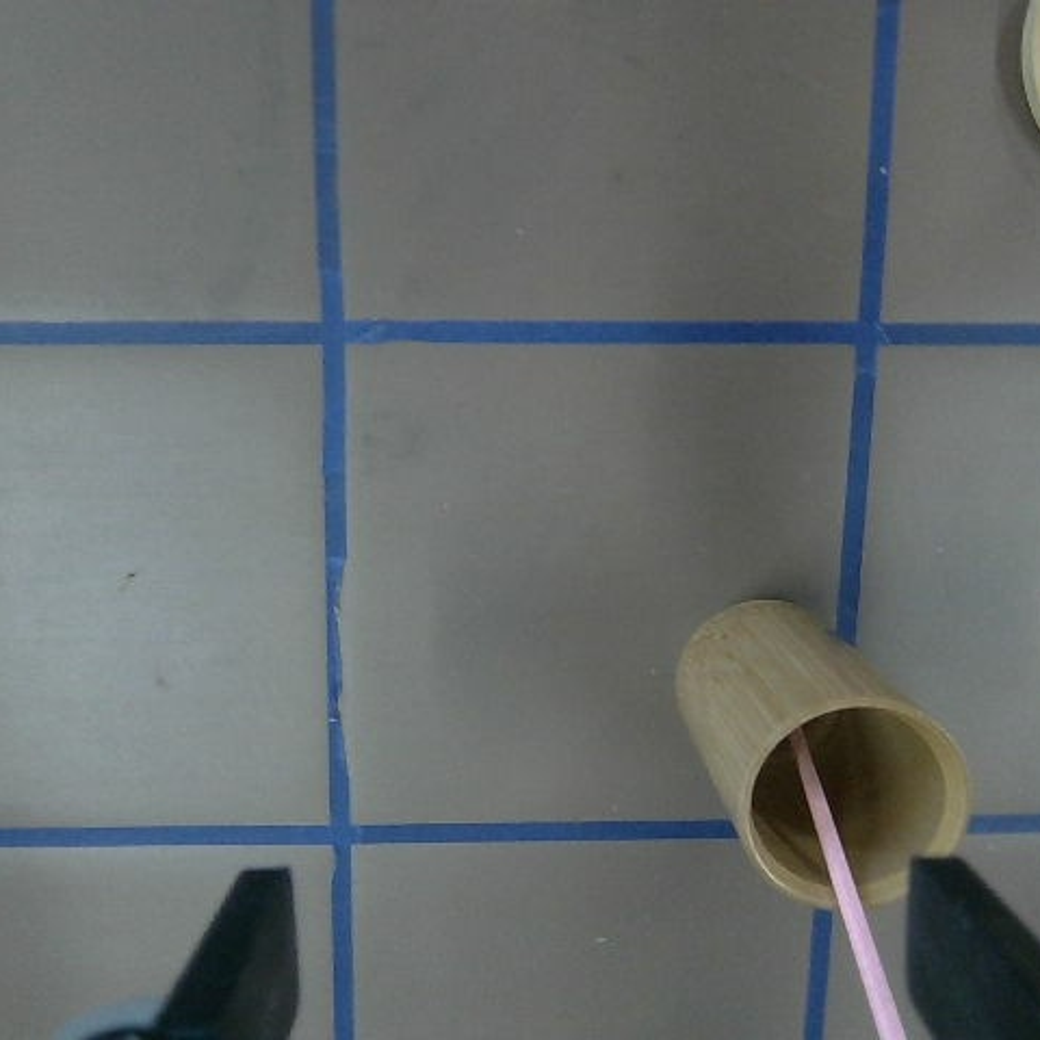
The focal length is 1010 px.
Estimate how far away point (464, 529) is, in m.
0.46
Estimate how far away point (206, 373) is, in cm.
44.4
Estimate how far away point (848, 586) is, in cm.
47.1
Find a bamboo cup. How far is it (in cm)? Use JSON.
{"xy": [763, 672], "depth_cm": 38.8}
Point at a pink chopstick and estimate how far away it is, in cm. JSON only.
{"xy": [850, 904], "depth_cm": 35.3}
